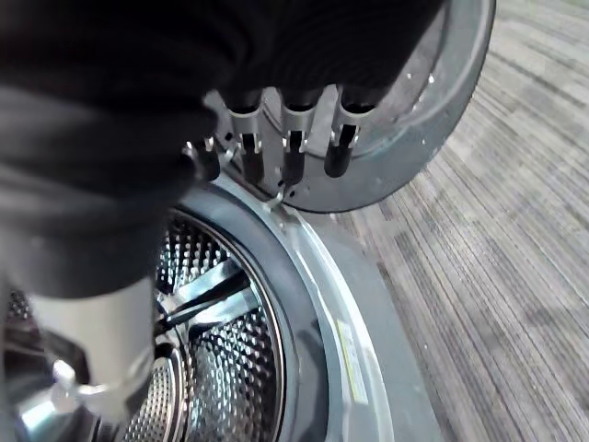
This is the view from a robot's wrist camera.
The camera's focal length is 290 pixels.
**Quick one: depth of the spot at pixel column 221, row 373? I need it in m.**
0.554 meters

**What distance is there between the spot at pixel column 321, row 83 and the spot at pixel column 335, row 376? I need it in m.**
0.227 meters

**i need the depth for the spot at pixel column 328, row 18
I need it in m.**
0.064 meters

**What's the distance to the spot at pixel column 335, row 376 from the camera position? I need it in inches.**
9.5 inches

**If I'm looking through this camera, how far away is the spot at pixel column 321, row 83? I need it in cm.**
8.0 centimeters

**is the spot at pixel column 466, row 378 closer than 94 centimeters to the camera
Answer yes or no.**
yes

